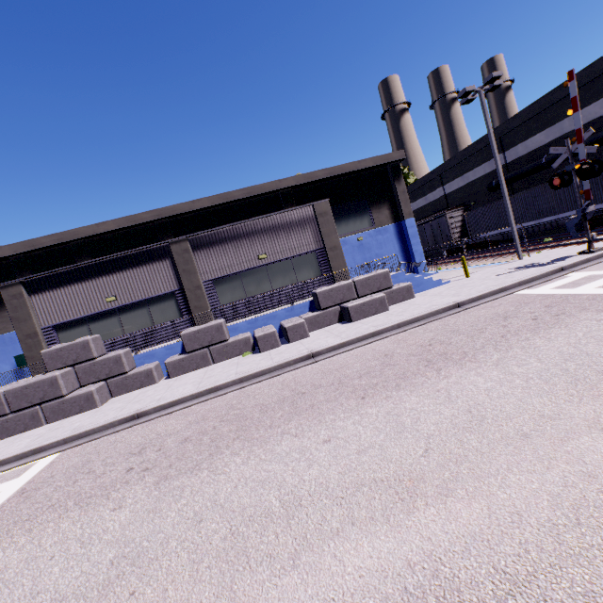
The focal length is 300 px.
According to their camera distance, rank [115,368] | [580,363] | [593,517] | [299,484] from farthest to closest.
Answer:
[115,368] > [580,363] > [299,484] > [593,517]

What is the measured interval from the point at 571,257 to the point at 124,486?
1841 centimetres

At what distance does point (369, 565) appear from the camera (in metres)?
2.96

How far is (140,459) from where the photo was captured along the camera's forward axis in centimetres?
686

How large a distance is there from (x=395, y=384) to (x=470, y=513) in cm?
360

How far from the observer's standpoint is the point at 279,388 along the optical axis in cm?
878

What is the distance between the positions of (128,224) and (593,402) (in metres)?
25.6

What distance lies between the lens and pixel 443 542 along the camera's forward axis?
298cm

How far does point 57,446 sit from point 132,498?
19.9ft

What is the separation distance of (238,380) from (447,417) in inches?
274

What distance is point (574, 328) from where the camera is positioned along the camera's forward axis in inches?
272

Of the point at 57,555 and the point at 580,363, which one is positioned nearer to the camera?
the point at 57,555

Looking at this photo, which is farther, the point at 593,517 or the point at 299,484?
the point at 299,484

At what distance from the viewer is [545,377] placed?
5.29 metres

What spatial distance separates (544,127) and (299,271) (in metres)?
24.8

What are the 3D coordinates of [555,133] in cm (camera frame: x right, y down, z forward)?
(2027, -1342, 2406)

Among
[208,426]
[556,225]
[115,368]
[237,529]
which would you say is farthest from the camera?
[556,225]

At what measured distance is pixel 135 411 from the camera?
9.84 m

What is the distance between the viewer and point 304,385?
8391mm

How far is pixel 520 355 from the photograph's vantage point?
637 centimetres

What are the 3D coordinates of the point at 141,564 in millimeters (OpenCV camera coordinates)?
(-2024, 3337, 3820)

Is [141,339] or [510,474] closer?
[510,474]

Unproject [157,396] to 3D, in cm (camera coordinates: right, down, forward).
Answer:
(-526, 347, 1104)
